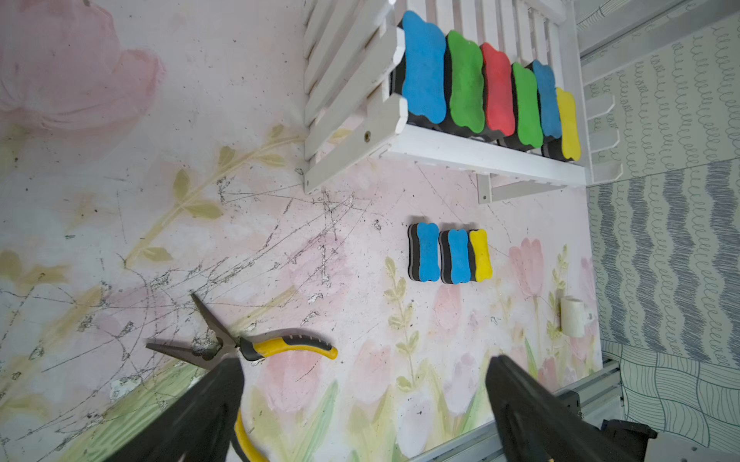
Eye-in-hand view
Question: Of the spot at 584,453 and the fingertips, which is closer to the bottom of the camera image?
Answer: the spot at 584,453

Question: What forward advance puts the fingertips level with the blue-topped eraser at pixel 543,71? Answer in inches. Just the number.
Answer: 9.0

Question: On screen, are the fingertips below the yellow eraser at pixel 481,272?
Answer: yes

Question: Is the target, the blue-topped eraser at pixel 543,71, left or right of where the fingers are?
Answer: right

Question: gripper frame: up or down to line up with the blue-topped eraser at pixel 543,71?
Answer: up

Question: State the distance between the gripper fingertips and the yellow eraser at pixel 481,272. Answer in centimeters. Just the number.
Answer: 33.0

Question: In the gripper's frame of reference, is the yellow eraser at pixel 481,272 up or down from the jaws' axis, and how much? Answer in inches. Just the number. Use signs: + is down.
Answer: 5.5

